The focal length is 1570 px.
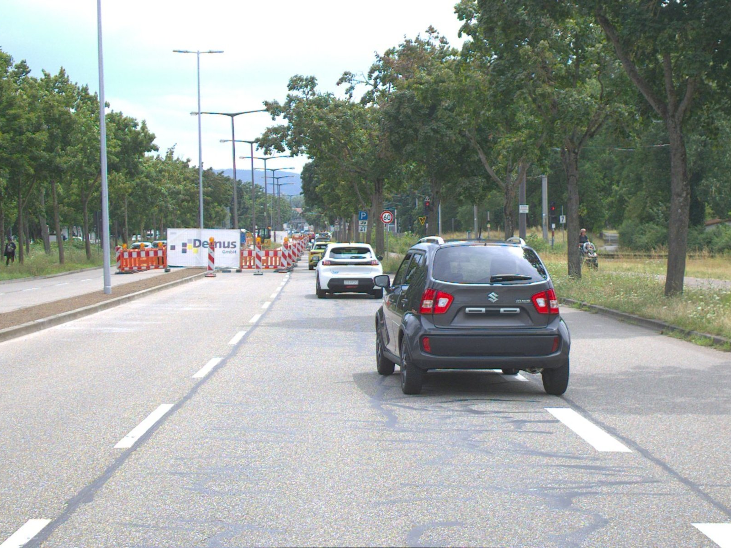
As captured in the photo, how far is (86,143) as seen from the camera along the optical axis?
7756cm

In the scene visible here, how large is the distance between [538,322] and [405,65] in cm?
5325

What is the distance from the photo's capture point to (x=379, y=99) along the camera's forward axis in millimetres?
78378

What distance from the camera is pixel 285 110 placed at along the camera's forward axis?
7984cm

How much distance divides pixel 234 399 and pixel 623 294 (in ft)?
73.3

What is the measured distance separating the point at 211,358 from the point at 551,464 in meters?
10.0

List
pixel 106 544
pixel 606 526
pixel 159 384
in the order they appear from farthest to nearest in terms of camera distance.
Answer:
1. pixel 159 384
2. pixel 606 526
3. pixel 106 544

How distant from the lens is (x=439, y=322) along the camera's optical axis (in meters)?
14.7

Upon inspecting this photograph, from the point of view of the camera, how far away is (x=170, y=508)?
29.3 ft

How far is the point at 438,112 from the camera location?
2542 inches

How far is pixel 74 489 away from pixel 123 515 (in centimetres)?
106

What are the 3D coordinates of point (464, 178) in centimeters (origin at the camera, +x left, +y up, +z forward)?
(-420, 403, 6657)

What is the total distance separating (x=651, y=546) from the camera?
25.8 ft

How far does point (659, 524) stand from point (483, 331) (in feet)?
20.3

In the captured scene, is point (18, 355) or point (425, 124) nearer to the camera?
point (18, 355)

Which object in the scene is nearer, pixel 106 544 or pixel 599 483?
pixel 106 544

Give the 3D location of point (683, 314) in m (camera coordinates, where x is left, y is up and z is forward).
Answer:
(-5.54, -0.70, 27.28)

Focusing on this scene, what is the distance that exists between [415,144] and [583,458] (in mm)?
55484

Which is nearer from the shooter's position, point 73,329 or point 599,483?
point 599,483

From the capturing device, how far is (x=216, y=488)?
962 centimetres

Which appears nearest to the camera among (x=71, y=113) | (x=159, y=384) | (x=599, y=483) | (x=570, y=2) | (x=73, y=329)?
(x=599, y=483)

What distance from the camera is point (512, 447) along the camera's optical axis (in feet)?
38.3

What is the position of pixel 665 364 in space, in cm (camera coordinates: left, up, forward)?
(-382, -115, 1996)
